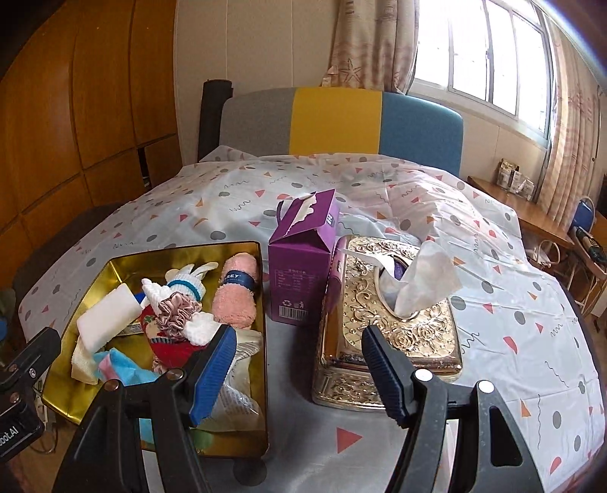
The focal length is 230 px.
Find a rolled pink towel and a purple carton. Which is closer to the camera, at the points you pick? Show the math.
Rolled pink towel: at (237, 294), depth ≈ 26.4 cm
Purple carton: at (302, 266), depth ≈ 22.2 cm
Depths: 22.2 < 26.4
Answer: purple carton
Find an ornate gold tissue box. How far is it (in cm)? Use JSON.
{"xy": [391, 315], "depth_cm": 16.8}
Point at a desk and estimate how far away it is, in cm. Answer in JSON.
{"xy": [493, 303], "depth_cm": 30.2}
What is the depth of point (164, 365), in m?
0.190
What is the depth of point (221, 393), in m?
0.163
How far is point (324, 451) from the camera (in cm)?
16.2
